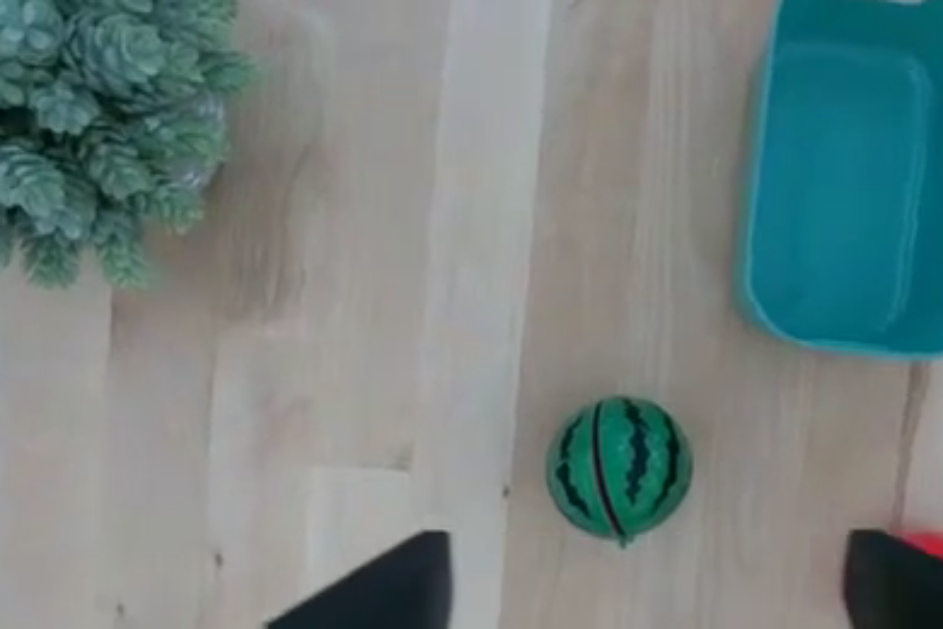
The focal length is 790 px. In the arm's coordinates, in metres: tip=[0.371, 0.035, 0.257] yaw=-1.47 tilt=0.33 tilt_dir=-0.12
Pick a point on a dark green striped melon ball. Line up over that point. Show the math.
Dark green striped melon ball: pixel (617, 460)
Going straight down, the gripper lands at: (572, 470)
Gap right in the image: about 0.019 m
Gap up in the image: about 0.004 m
Image right, in the arm's axes = (cos(yaw), sin(yaw)) = (cos(-1.47), sin(-1.47)) = (0.101, -0.995)
Image up, in the arm's axes = (-sin(yaw), cos(yaw)) = (0.995, 0.101)
Move = gap right * image right + gap up * image up = 0.019 * (0.101, -0.995) + 0.004 * (0.995, 0.101) = (0.006, -0.019) m
Target = tip + move = (0.371, 0.035) + (0.006, -0.019) = (0.377, 0.016) m
Distance to move = sqrt(0.006^2 + (-0.019)^2) = 0.01992 m
Lined up to begin with (within 0.02 m)? 0.01992 < 0.02, so yes
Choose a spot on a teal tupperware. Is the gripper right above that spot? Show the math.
Teal tupperware: pixel (876, 66)
Going straight down, the gripper lands at: (572, 470)
Gap right in the image: about 0.147 m
Gap up in the image: about 0.187 m
Image right, in the arm's axes = (cos(yaw), sin(yaw)) = (cos(-1.47), sin(-1.47)) = (0.101, -0.995)
Image up, in the arm's axes = (-sin(yaw), cos(yaw)) = (0.995, 0.101)
Move = gap right * image right + gap up * image up = 0.147 * (0.101, -0.995) + 0.187 * (0.995, 0.101) = (0.201, -0.127) m
Target = tip + move = (0.371, 0.035) + (0.201, -0.127) = (0.572, -0.092) m
Distance to move = sqrt(0.201^2 + (-0.127)^2) = 0.238 m
Lined up (within 0.02 m)? 0.238 >= 0.02, so no
